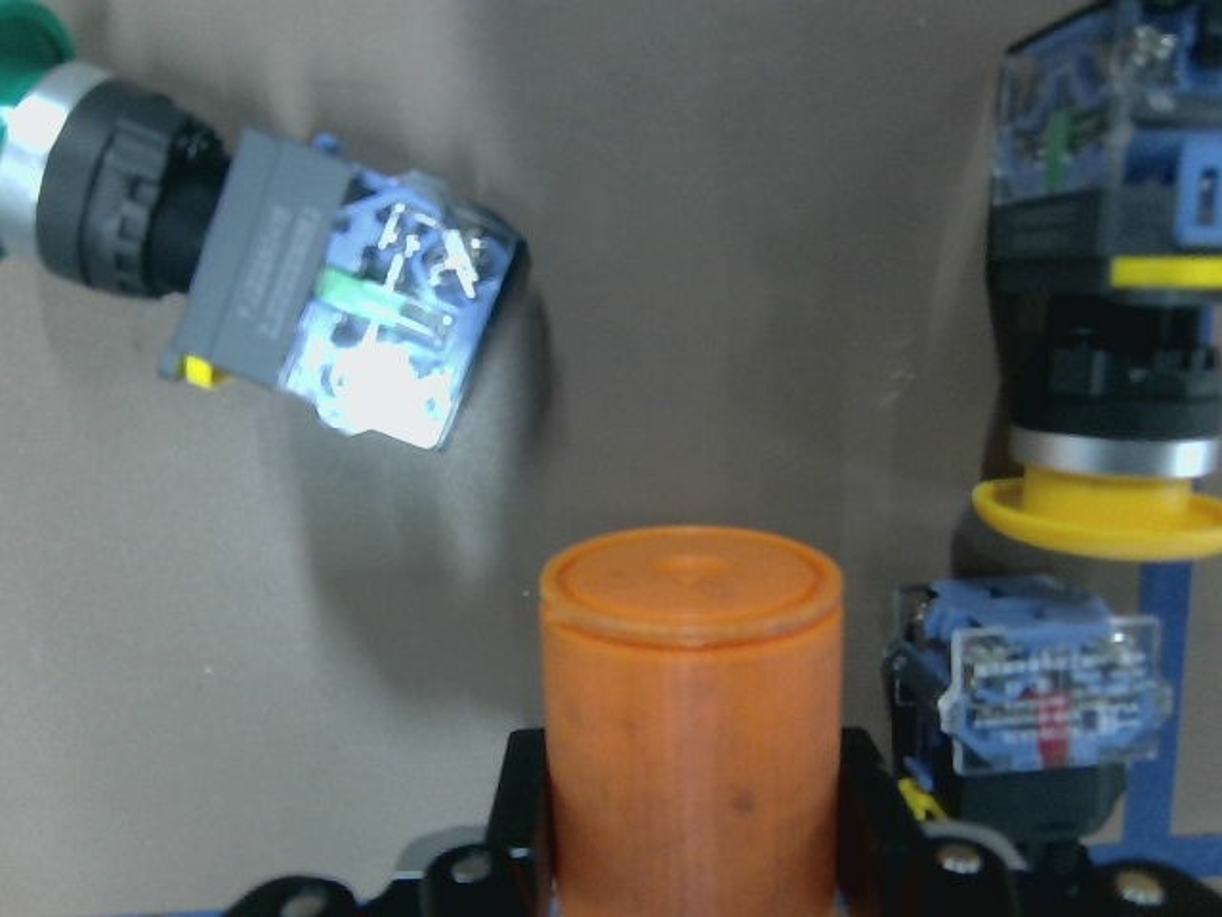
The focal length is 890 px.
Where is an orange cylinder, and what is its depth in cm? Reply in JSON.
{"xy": [694, 639], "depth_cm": 11.6}
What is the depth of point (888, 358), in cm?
15.5
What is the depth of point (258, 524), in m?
0.156
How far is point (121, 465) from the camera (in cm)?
15.3
